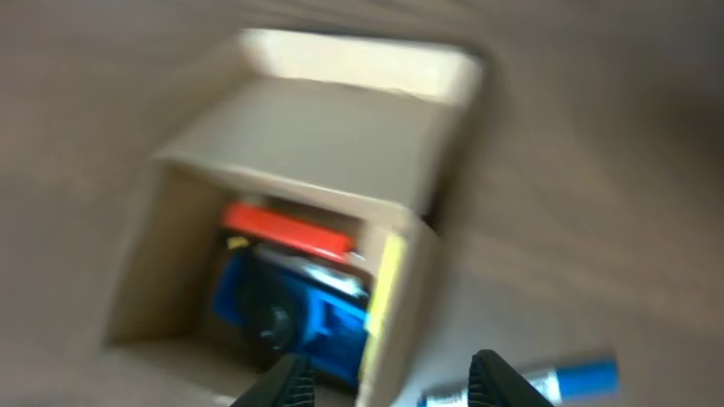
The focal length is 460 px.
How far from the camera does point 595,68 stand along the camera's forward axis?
0.346 meters

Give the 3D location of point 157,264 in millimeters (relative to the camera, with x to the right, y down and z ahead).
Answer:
(-152, 45, 346)

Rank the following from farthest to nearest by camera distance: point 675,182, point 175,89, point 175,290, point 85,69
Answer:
1. point 85,69
2. point 175,89
3. point 175,290
4. point 675,182

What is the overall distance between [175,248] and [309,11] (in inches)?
9.64

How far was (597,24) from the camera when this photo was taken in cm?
35.2

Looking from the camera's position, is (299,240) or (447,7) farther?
(447,7)

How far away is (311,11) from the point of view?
432 mm

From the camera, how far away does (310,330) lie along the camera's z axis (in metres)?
0.344

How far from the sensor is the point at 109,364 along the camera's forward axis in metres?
0.427

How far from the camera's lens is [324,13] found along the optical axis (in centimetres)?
42.8

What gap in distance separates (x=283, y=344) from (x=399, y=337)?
9.3cm

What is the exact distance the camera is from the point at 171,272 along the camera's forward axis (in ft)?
1.188

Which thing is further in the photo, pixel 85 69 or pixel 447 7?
pixel 85 69

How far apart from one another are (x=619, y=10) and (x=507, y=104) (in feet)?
0.368

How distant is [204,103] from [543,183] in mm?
271

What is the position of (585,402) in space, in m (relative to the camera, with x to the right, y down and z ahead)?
(0.156, 0.139, 0.305)

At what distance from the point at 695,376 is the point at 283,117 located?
0.343 metres

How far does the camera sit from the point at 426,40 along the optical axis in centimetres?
39.3

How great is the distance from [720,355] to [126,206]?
50.6 cm

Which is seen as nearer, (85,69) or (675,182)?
(675,182)

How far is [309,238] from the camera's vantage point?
1.166 feet

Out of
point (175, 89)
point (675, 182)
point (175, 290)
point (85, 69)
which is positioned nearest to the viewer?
point (675, 182)

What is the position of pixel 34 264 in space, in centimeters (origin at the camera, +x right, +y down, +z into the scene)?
(-33.1, 6.2, 47.6)
